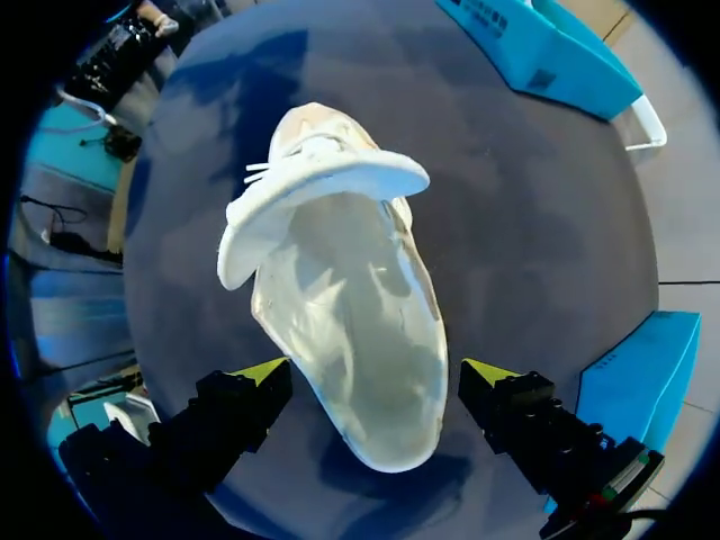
Which of these is closer to the viewer: the point at (384,117) or the point at (267,422)? Answer in a sentence. Looking at the point at (384,117) and the point at (267,422), what sits nearer the lens is the point at (267,422).
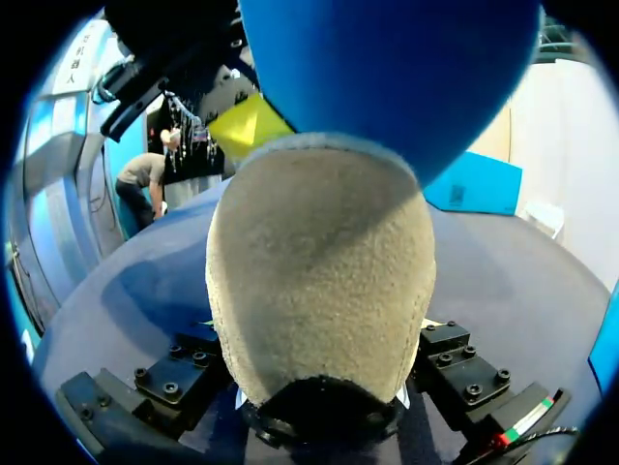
Which of these is closer to the viewer: the point at (410,290) or the point at (167,325)? Answer in a sentence. Looking at the point at (410,290) and the point at (167,325), what sits nearer the lens is the point at (410,290).
